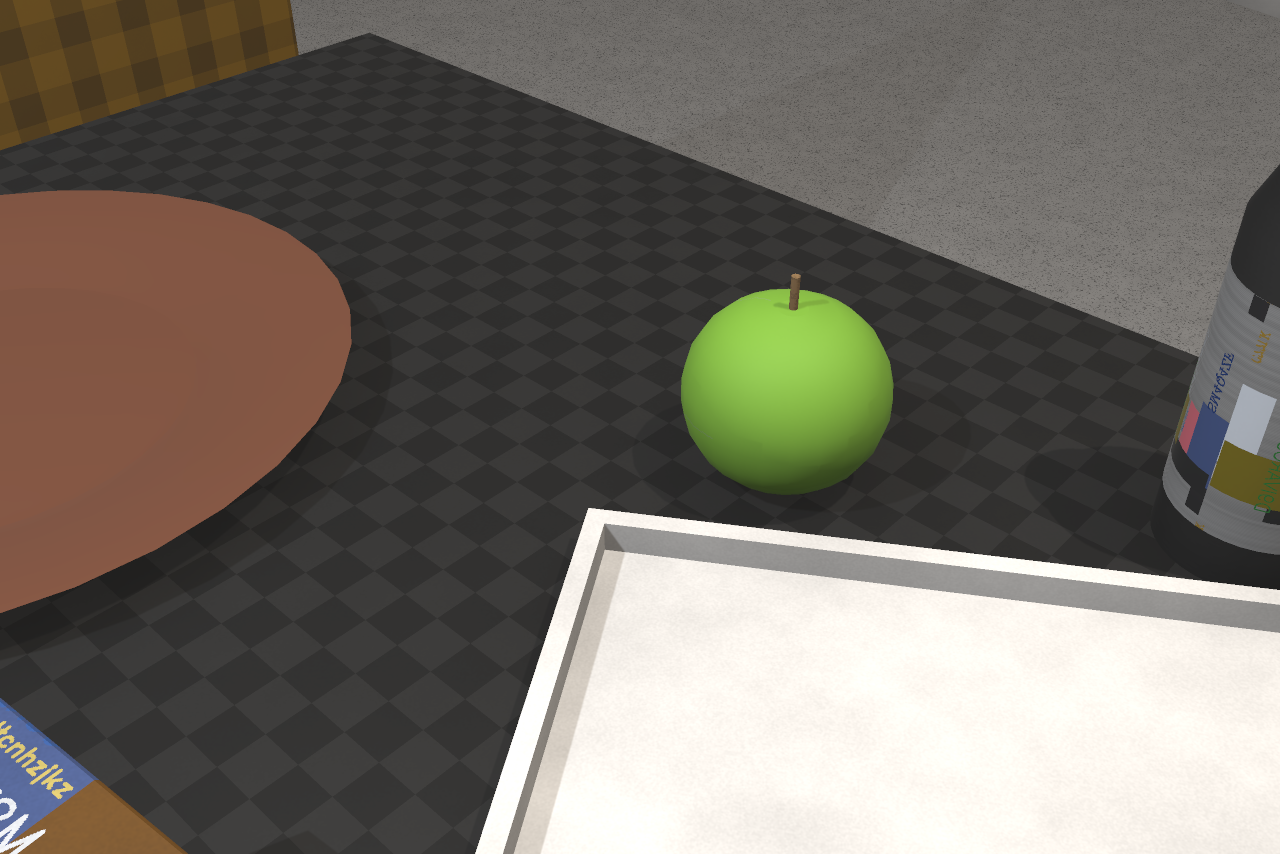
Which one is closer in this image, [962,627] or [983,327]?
[962,627]

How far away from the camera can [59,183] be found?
1.777 ft

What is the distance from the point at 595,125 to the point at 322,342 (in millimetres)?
222

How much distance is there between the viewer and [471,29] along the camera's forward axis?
3318mm

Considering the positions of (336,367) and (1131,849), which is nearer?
(1131,849)

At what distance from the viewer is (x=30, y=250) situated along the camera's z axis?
47.5 centimetres

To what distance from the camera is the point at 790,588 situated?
343 mm

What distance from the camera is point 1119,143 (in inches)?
109.14

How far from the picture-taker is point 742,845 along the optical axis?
28.0 cm

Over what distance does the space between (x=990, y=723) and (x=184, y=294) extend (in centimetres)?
30.8

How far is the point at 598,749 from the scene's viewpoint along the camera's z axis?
0.300 meters

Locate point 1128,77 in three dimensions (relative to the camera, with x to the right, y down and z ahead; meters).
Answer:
(1.156, -0.827, 3.071)

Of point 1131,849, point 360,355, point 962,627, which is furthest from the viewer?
point 360,355

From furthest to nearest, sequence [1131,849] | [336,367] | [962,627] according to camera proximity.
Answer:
[336,367] > [962,627] > [1131,849]

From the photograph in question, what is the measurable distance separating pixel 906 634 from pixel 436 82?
409 millimetres

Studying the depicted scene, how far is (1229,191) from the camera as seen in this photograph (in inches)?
101.99

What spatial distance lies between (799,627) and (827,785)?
0.162 ft

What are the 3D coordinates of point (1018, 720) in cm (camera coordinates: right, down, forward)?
(9.0, 7.0, 30.8)

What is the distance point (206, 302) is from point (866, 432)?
23.7 centimetres

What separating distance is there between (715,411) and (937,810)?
0.120m

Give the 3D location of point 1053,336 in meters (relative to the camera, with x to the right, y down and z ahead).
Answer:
(0.143, -0.031, 0.449)

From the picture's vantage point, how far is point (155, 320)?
0.448 meters

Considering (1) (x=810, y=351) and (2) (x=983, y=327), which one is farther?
(2) (x=983, y=327)
